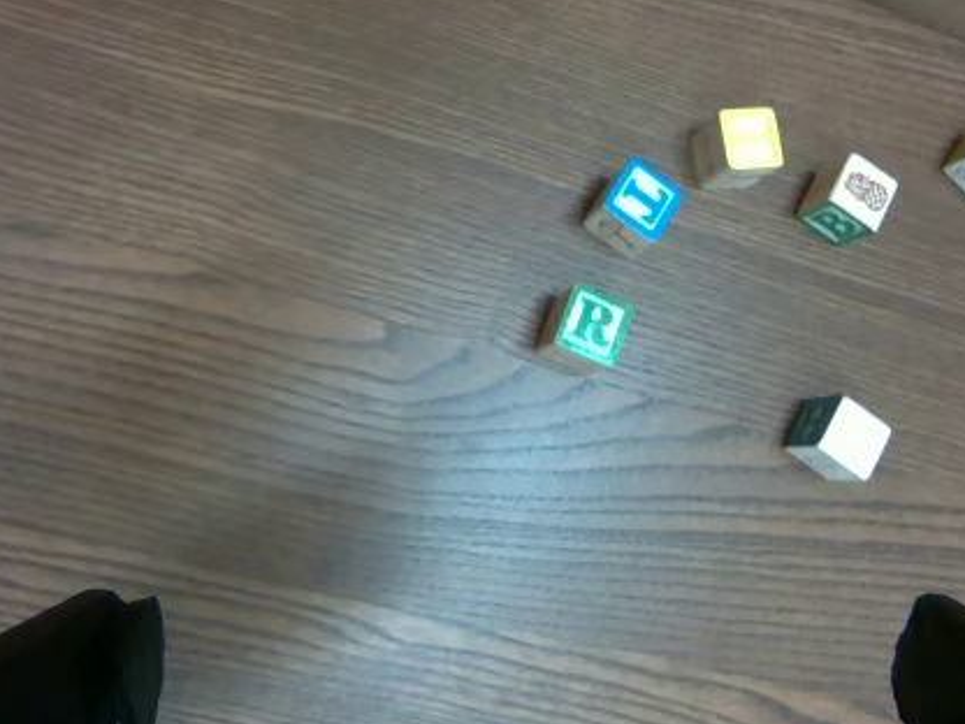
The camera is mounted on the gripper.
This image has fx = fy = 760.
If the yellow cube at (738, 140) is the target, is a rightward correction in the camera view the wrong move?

no

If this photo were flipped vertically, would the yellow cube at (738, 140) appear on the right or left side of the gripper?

right

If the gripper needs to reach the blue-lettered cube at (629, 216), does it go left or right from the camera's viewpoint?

right

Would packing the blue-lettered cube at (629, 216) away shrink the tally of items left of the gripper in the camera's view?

no

